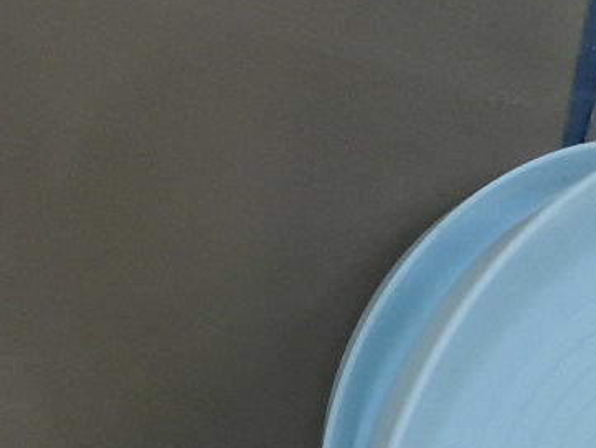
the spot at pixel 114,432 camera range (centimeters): 20.3
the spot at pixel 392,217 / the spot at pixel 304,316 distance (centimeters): 3.8
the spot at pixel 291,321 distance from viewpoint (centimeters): 21.6
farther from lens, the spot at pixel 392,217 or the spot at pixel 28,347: spot at pixel 392,217
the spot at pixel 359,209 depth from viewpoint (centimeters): 22.0
